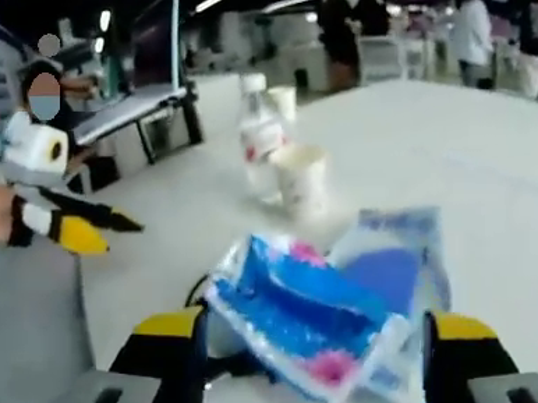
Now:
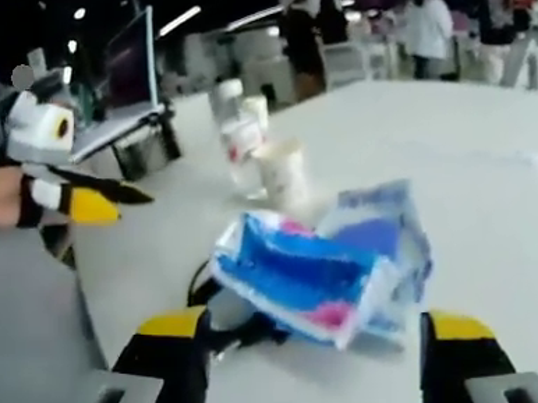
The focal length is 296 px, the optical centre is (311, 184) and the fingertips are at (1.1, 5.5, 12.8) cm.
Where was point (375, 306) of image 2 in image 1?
[380, 360]
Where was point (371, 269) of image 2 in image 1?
[381, 326]
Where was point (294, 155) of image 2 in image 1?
[316, 165]
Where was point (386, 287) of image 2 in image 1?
[396, 341]
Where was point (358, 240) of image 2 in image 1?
[374, 276]
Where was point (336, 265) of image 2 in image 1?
[345, 314]
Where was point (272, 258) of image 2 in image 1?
[275, 292]
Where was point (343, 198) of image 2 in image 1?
[364, 218]
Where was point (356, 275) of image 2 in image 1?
[364, 326]
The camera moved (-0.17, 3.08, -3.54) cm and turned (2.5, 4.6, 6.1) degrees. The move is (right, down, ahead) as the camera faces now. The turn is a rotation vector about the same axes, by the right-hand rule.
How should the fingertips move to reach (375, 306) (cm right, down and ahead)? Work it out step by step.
In image 1: (380, 360)
Lens distortion: too large to triangulate
Estimated depth ≈ 20.0 cm
Right of the camera ≈ 4.7 cm
Down from the camera ≈ 9.0 cm
Offset = (right, down, depth) − fingertips = (4.7, 9.0, 20.0) − (1.1, 5.5, 12.8) = (3.6, 3.5, 7.2) cm
Would the fingertips close on that exact spot? no
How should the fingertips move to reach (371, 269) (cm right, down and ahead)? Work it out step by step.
In image 1: (381, 326)
Lens distortion: too large to triangulate
Estimated depth ≈ 20.0 cm
Right of the camera ≈ 4.2 cm
Down from the camera ≈ 6.0 cm
Offset = (right, down, depth) − fingertips = (4.2, 6.0, 20.0) − (1.1, 5.5, 12.8) = (3.1, 0.5, 7.2) cm
Would the fingertips close on that exact spot? no
